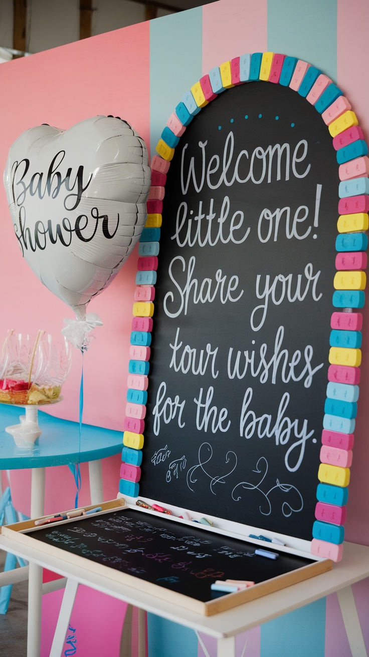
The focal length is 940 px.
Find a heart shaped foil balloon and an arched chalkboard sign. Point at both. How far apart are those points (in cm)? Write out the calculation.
Heart shaped foil balloon: pixel (77, 203), depth ≈ 187.9 cm
Arched chalkboard sign: pixel (250, 301), depth ≈ 182.2 cm
Difference across the image ≈ 39.8 cm
Depth difference = 187.9 - 182.2 = 5.7 cm
Straight-line distance = √(difference across the image² + depth difference²) = √(39.8² + 5.7²) = 40.2 cm
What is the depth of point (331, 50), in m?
1.820
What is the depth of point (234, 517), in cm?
179.1
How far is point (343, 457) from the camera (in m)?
1.657
